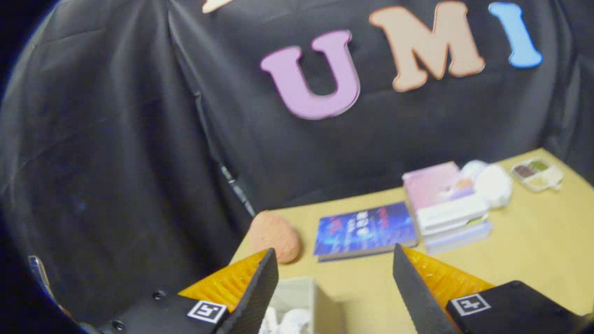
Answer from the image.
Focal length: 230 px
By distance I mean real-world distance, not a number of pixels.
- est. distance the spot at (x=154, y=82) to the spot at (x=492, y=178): 113.3 cm
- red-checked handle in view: NO
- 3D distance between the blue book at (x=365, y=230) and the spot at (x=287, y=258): 22.1 cm
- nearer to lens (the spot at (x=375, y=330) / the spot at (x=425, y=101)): the spot at (x=375, y=330)
